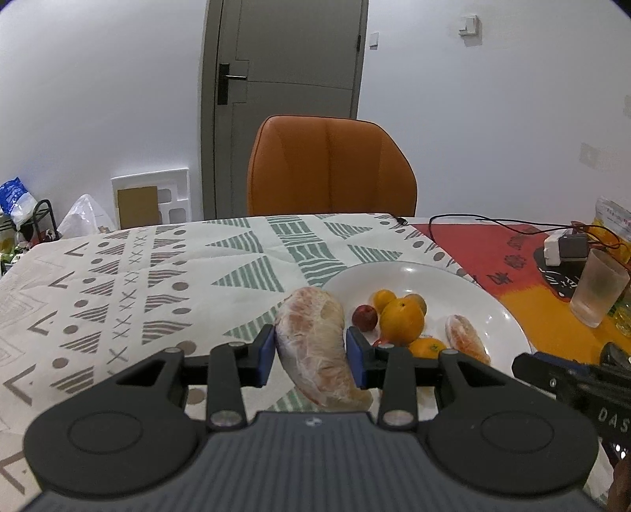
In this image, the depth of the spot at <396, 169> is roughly 759 mm.
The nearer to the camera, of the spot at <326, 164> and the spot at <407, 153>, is the spot at <326, 164>.
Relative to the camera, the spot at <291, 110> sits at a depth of 1462 mm.
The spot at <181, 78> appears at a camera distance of 1180 mm.
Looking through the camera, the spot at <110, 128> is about 1165 mm away.
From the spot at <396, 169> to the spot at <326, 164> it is 196 mm.
